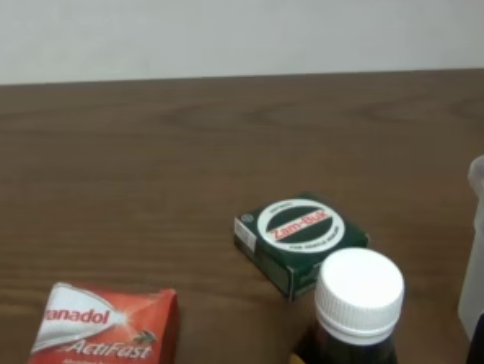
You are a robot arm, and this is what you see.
**Question:** I'm about to grab the white cap. How wide is it? Round it. Don't use digits.
**Answer:** three centimetres

